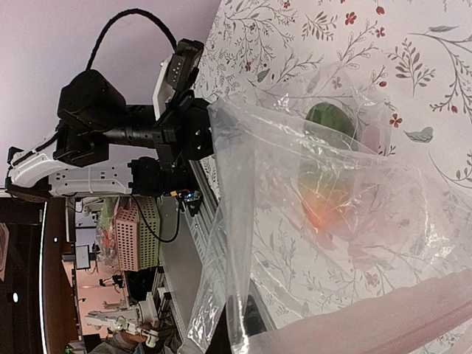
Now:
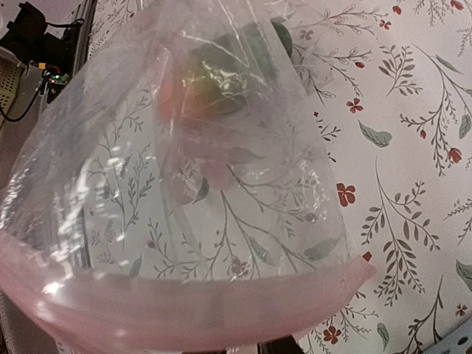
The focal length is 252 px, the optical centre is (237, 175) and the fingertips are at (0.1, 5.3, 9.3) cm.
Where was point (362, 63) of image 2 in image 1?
[384, 81]
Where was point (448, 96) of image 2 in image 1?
[457, 58]
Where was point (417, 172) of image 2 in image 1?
[465, 144]
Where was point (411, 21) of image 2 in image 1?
[395, 12]
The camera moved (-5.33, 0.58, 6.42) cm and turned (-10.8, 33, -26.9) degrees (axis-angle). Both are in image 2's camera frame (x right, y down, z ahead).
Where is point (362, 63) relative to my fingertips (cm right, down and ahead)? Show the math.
Same point in image 1: (384, 81)
Lens distortion: too large to triangulate
Depth by eye ≈ 17.5 cm
Right of the camera ≈ 10.3 cm
Down from the camera ≈ -9.2 cm
From the fingertips = (right, down, depth) − fingertips = (10.3, -9.2, 17.5) − (0.1, 5.3, 9.3) = (10.2, -14.5, 8.2) cm
Between the fingers? no
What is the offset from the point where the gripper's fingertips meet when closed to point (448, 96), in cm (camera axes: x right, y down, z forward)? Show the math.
Same point in image 1: (457, 58)
Lens distortion: significant, but it mostly cancels in the depth
With the camera's turn undone = (457, 58) rotated by (10.8, -33, 26.9) degrees = (312, 101)
Parallax in x = 312 − 448 = -136 px
Pixels from centre = 312 − 237 = 75 px
Depth = (focal length × move right − pixels from centre × move ahead) ÷ parallax = (252 × (-5.33) − 75 × 6.42) ÷ (-136) = (-1343.16 − 481.5) ÷ (-136) = -1824.66 ÷ (-136) = 13.4 cm
Right of the camera ≈ 15.6 cm
Down from the camera ≈ -5.9 cm
From the fingertips = (right, down, depth) − fingertips = (15.6, -5.9, 13.4) − (0.1, 5.3, 9.3) = (15.5, -11.2, 4.1) cm
Between the fingers? no
